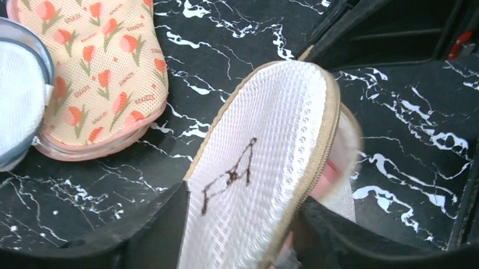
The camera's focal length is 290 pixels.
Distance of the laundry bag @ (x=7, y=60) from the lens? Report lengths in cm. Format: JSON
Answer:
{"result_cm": 32.7}
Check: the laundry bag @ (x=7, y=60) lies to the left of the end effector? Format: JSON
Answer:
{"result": true}
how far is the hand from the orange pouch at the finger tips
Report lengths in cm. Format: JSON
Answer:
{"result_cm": 35.7}
